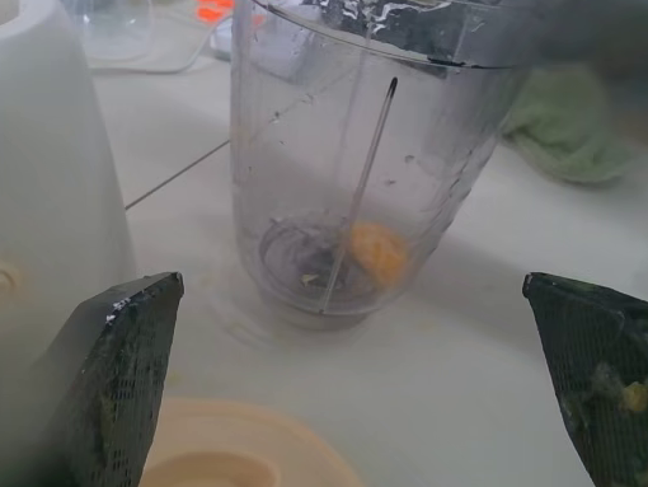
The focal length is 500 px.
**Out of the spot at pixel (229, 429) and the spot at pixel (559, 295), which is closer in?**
the spot at pixel (559, 295)

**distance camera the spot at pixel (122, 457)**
6.7 cm

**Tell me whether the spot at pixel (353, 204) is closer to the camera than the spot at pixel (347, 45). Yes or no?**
no

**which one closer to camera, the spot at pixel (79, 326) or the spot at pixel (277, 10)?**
the spot at pixel (79, 326)

